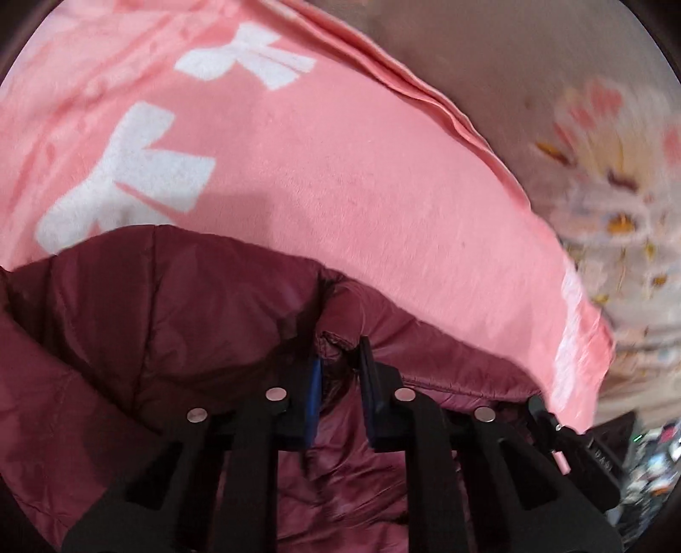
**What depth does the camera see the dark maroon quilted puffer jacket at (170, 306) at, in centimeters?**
Estimated at 9.2 centimeters.

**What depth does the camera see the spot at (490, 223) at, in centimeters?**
Estimated at 21.7 centimeters.

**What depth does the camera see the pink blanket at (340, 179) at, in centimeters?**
Estimated at 15.7 centimeters.

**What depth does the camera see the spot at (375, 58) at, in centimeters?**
Estimated at 18.1 centimeters.

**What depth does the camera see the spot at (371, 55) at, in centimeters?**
Estimated at 17.8 centimeters.

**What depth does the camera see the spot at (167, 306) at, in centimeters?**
Estimated at 9.2 centimeters.

